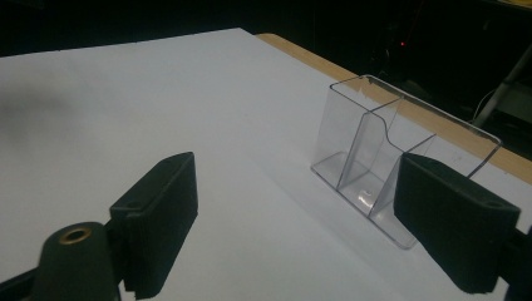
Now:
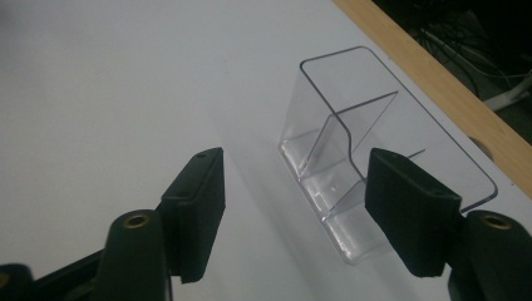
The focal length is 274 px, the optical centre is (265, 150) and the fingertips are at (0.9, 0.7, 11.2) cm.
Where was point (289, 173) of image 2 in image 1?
[326, 187]
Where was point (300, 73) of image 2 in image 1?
[331, 92]
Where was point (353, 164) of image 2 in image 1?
[391, 145]
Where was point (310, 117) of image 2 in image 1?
[337, 135]
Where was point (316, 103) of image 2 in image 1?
[349, 111]
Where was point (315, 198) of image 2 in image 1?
[355, 201]
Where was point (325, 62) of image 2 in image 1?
[345, 85]
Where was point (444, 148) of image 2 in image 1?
[451, 129]
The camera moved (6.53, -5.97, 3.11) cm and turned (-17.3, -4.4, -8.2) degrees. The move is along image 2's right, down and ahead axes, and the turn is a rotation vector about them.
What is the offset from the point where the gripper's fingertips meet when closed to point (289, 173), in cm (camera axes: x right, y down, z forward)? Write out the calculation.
Match in image 1: (326, 187)
Lens distortion: small
With the camera's turn undone = (326, 187) rotated by (17.3, 4.4, 8.2) degrees = (349, 114)
Parallax in x = 349 − 289 = 60 px
Pixels from centre = 349 − 265 = 84 px
Depth = (focal length × move right − pixels from centre × move ahead) ÷ parallax = (274 × 6.53 − 84 × 3.11) ÷ 60 = (1789.22 − 261.24) ÷ 60 = 1527.98 ÷ 60 = 25.5 cm
Right of the camera = (x − centre x) × depth ÷ focal length = (289 − 265) × 25.5 ÷ 274 = 2.2 cm
Down from the camera = (y − centre y) × depth ÷ focal length = (173 − 150) × 25.5 ÷ 274 = 2.1 cm
Offset = (right, down, depth) − fingertips = (2.2, 2.1, 25.5) − (0.9, 0.7, 11.2) = (1.3, 1.4, 14.3) cm
Between the fingers? no
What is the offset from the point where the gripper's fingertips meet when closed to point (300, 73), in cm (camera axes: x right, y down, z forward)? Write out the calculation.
Match in image 1: (331, 92)
Lens distortion: small
With the camera's turn undone = (331, 92) rotated by (17.3, 4.4, 8.2) degrees = (378, 8)
Parallax in x = 378 − 300 = 78 px
Pixels from centre = 378 − 265 = 113 px
Depth = (focal length × move right − pixels from centre × move ahead) ÷ parallax = (274 × 6.53 − 113 × 3.11) ÷ 78 = (1789.22 − 351.43) ÷ 78 = 1437.79 ÷ 78 = 18.4 cm
Right of the camera = (x − centre x) × depth ÷ focal length = (300 − 265) × 18.4 ÷ 274 = 2.4 cm
Down from the camera = (y − centre y) × depth ÷ focal length = (73 − 150) × 18.4 ÷ 274 = -5.2 cm
Offset = (right, down, depth) − fingertips = (2.4, -5.2, 18.4) − (0.9, 0.7, 11.2) = (1.5, -5.9, 7.2) cm
Between the fingers? no
